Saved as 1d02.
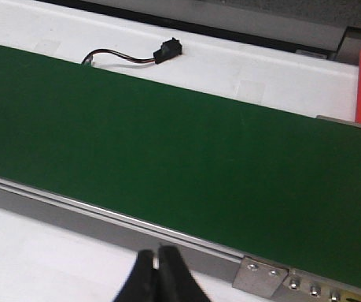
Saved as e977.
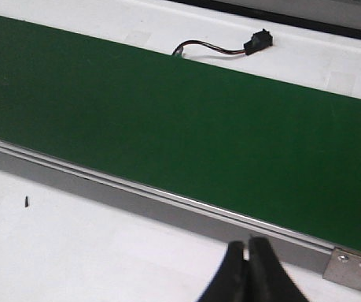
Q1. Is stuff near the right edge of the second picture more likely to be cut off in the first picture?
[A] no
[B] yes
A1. A

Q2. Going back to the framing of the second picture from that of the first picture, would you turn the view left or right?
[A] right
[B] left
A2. B

